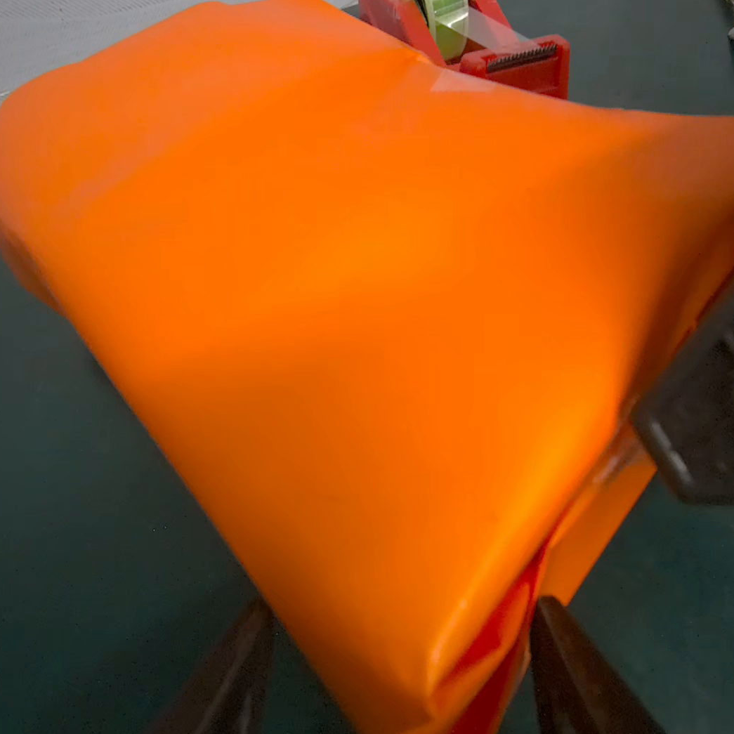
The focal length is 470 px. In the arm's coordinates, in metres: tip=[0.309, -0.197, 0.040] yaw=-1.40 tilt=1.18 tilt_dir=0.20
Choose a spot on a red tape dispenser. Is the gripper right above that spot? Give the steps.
Red tape dispenser: at (423, 2)
Going straight down, the gripper lands at: (394, 636)
Error right in the image ≈ 0.018 m
Error up in the image ≈ 0.254 m
Image right, in the arm's axes = (cos(yaw), sin(yaw)) = (cos(-1.40), sin(-1.40)) = (0.170, -0.985)
Image up, in the arm's axes = (-sin(yaw), cos(yaw)) = (0.985, 0.170)
Move = error right × image right + error up × image up = 0.018 × (0.170, -0.985) + 0.254 × (0.985, 0.170) = (0.253, 0.025) m
Goal = tip + move = (0.309, -0.197) + (0.253, 0.025) = (0.562, -0.172) m
Distance to move = √(0.253² + 0.025²) = 0.254 m
Lined up (within 0.02 m)? 0.254 ≥ 0.02, so no
